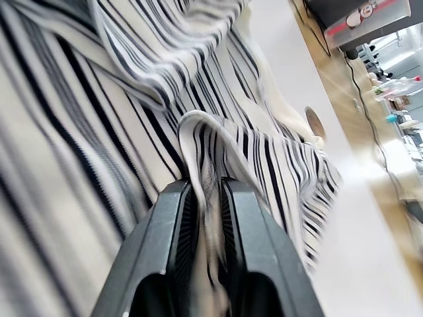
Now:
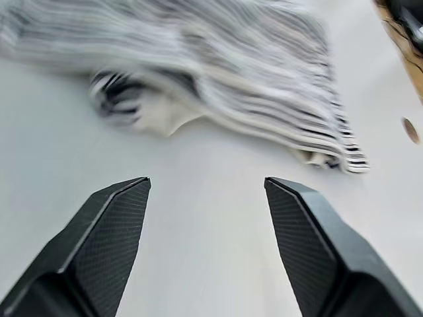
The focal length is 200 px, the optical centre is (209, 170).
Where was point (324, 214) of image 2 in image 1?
on the gripper
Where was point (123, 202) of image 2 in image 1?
on the gripper
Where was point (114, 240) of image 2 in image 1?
on the gripper
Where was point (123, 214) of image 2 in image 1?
on the gripper
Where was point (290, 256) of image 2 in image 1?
on the gripper
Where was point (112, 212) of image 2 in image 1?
on the gripper
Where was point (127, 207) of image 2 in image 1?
on the gripper
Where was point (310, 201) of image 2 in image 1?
on the gripper
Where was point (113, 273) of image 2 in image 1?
on the gripper
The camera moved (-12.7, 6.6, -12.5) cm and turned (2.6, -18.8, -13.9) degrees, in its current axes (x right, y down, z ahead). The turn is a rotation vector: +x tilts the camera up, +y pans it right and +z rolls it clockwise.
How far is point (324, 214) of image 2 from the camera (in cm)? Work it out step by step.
Same point in image 1: it moves with the camera, so can't triangulate
Estimated depth ≈ 6.2 cm
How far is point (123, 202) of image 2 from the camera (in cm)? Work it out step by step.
Same point in image 1: it moves with the camera, so can't triangulate
Estimated depth ≈ 7.5 cm
